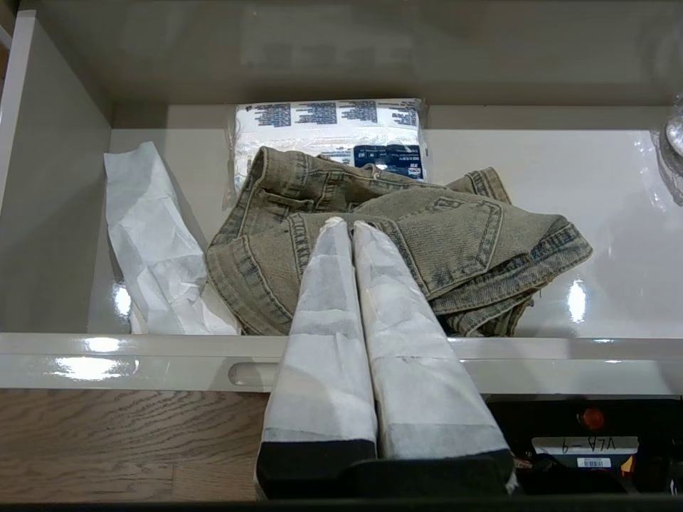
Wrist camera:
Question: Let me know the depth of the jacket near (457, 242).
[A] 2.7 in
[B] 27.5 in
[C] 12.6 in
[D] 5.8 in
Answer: [C]

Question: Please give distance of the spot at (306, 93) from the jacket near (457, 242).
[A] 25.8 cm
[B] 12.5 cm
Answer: [A]

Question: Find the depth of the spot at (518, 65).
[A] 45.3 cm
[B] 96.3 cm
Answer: [A]

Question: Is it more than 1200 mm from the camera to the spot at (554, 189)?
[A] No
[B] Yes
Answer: [A]

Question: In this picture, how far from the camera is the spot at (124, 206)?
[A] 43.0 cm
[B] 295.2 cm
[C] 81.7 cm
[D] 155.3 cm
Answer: [A]

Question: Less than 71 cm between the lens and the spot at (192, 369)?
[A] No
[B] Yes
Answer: [B]

